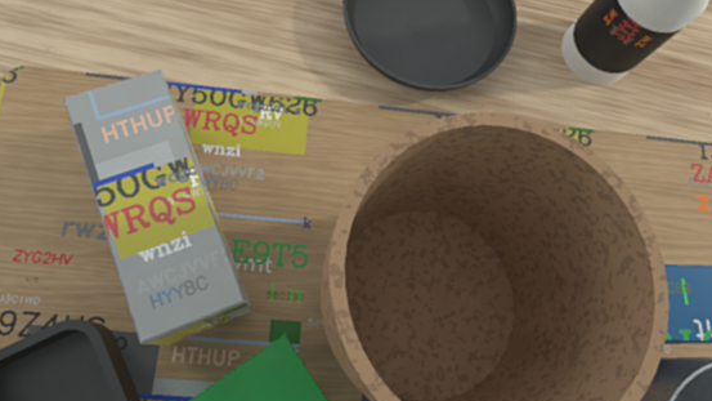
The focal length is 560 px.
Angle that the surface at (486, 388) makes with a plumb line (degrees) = 5
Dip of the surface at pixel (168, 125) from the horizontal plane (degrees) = 0
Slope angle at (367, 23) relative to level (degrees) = 0
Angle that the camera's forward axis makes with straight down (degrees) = 17
